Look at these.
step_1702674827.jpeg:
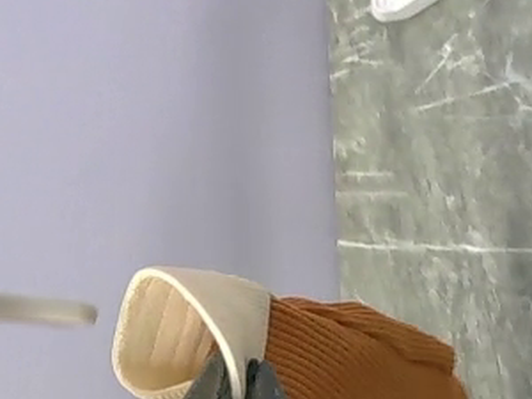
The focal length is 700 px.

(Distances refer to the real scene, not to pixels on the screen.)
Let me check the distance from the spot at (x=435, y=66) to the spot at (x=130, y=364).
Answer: 46.1 cm.
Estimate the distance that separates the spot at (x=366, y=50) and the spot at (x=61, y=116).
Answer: 27.5 cm.
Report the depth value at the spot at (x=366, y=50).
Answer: 63.9 cm.
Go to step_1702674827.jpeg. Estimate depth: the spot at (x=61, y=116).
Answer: 52.7 cm.
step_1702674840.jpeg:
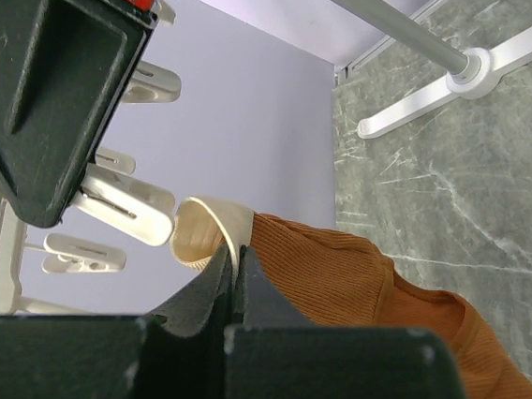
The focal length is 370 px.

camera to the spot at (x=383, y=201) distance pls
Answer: 57.1 cm.
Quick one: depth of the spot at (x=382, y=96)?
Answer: 62.4 cm.
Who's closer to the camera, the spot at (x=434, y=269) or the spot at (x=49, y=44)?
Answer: The spot at (x=49, y=44).
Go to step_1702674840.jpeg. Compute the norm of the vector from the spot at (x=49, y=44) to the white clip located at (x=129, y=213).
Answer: 6.3 cm.
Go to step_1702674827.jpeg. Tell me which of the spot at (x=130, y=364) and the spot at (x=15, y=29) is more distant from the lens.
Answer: The spot at (x=15, y=29).
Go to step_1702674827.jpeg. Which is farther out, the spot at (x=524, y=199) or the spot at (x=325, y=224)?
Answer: The spot at (x=325, y=224).
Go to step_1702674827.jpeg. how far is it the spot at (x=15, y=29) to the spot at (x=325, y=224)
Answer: 29.7 cm.
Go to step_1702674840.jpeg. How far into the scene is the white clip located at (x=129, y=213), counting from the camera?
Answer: 14.2 cm.
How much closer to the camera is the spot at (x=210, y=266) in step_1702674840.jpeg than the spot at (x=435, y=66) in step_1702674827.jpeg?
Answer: 44.6 cm.
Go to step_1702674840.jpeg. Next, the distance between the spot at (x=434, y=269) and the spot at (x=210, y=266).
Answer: 43.3 cm.
